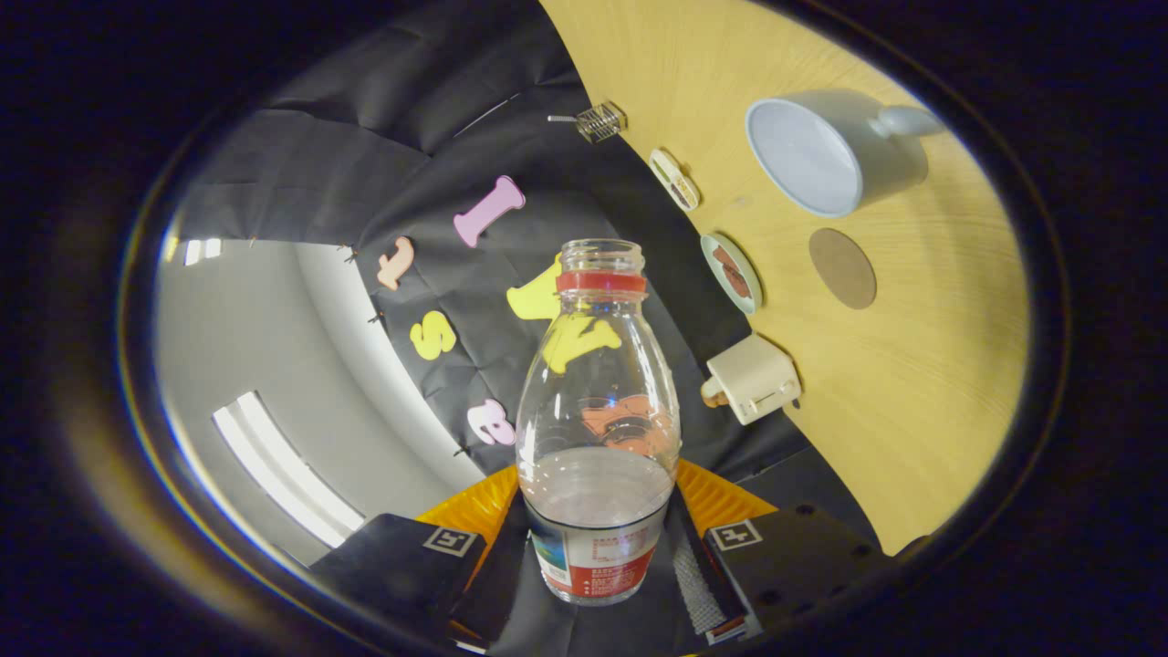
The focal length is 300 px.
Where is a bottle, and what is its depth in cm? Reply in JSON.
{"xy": [598, 443], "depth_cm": 8.6}
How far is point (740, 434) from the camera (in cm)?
86.4
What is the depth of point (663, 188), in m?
0.71
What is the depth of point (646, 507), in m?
0.09
